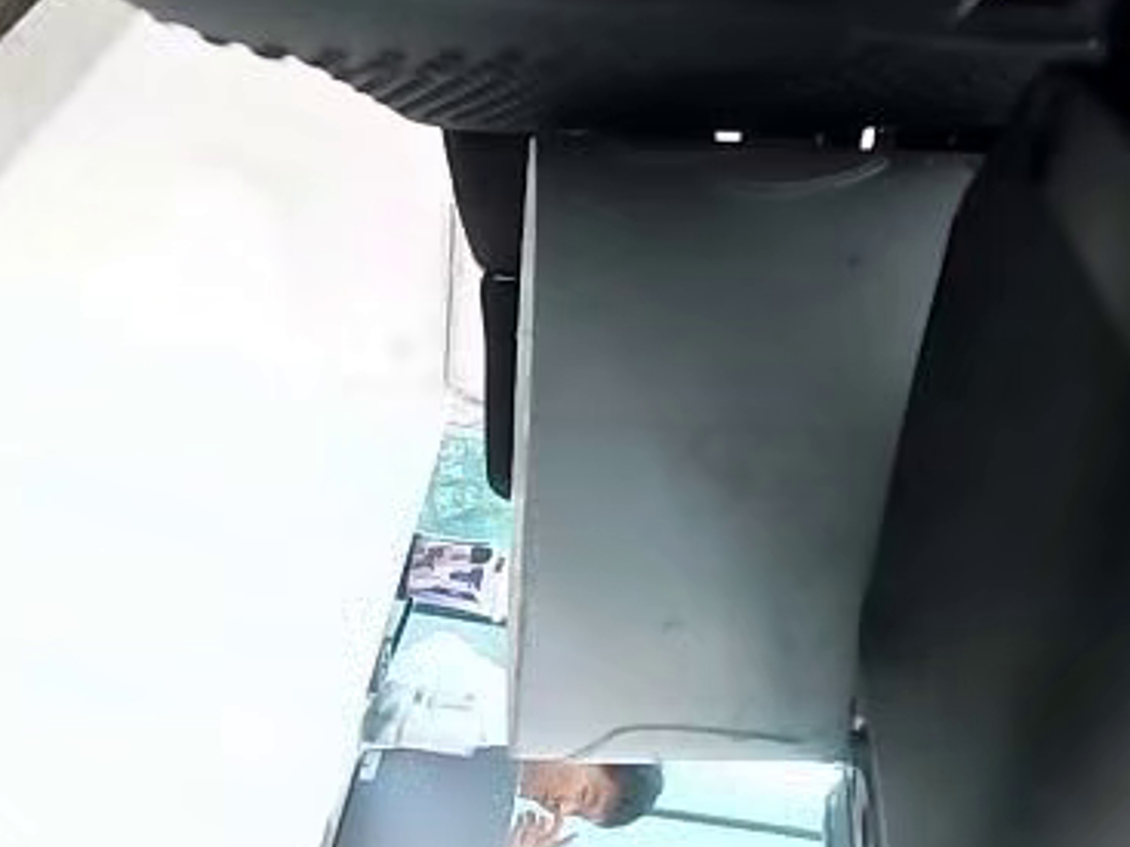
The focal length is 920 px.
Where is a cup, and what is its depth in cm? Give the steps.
Pixel: (700, 448)
Opposite edges: (723, 755), (749, 149)
Apparent size = √((749 - 723)² + (755 - 149)²) = 607 px
Actual size ≈ 6.0 cm
Depth = focal length × actual size / apparent size = 920 × 6.0 / 607 = 9.1 cm
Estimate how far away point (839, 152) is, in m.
0.08
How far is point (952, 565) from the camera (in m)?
0.07
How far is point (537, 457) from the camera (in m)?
0.09
